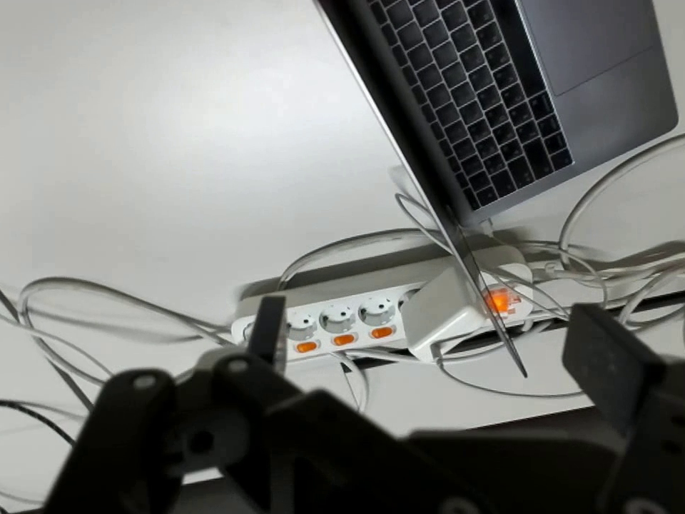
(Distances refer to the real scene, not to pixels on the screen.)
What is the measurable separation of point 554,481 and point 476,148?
433 mm

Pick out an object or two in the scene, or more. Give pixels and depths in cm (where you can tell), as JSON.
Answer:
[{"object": "keyboard", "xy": [478, 93], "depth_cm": 45.9}, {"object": "lid", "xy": [403, 135]}]

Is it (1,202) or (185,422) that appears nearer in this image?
(185,422)

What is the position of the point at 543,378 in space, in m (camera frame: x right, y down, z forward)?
(0.257, 0.156, 0.675)

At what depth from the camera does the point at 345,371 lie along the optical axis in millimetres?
662

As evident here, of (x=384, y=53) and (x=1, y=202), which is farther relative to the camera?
(x=1, y=202)

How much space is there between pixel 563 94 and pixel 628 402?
0.40m

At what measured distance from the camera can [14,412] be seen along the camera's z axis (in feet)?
2.26

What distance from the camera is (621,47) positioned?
44.5 cm

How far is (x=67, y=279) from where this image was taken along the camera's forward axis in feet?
1.88

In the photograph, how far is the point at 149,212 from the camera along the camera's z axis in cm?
52.8

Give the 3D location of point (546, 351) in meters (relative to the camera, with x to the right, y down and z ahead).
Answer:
(0.249, 0.116, 0.648)

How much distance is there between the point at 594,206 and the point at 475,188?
0.421 feet

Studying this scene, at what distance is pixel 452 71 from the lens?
0.45 metres

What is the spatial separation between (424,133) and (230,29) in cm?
19.0

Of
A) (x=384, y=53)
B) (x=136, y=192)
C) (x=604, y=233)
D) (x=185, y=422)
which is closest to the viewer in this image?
(x=185, y=422)

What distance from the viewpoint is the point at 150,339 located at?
0.62m

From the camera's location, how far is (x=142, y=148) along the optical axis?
0.49 meters
